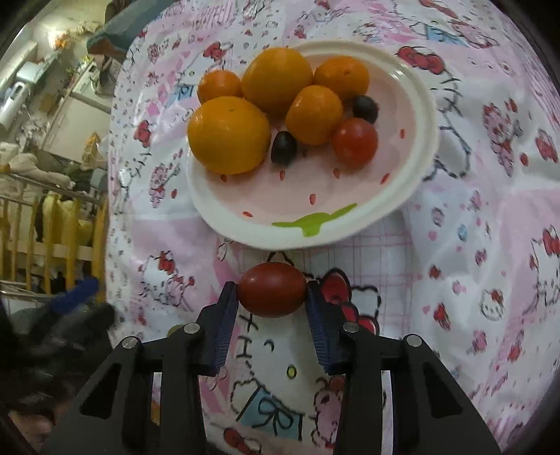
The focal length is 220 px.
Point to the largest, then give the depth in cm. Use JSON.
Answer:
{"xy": [228, 134], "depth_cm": 12.8}

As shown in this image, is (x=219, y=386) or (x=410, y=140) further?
(x=219, y=386)

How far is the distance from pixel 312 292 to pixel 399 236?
2.37 inches

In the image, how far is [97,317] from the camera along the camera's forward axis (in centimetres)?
9.4

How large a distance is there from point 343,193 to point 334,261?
0.141ft

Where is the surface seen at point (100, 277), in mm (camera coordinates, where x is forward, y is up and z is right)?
(1041, -283, -1096)

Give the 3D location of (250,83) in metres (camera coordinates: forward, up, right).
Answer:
(0.137, 0.115, -0.016)

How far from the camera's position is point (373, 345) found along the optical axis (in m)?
0.065

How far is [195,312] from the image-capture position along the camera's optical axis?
16.5cm

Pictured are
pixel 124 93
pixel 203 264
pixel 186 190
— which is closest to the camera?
pixel 203 264

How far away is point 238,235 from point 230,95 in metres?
0.117

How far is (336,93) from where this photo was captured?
0.409ft

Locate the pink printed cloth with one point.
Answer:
(489,217)

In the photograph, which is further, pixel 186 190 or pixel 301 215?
pixel 186 190

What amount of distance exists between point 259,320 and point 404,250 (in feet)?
0.351

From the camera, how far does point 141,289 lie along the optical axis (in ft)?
0.633

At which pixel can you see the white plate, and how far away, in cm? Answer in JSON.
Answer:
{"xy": [315, 198], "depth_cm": 13.8}

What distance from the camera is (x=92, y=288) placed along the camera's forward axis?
150 mm

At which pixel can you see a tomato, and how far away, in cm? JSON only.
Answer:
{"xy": [354, 141], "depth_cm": 11.1}

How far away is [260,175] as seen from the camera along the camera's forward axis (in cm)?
16.3

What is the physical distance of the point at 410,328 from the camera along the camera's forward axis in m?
0.096
